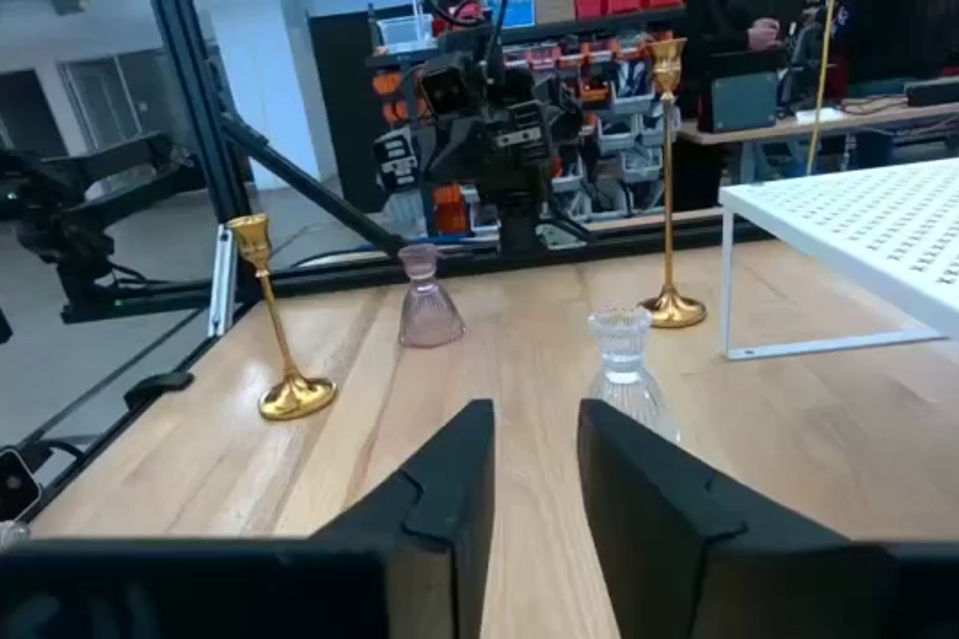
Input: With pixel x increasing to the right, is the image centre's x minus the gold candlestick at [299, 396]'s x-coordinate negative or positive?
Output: positive
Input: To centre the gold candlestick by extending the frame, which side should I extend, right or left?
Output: left
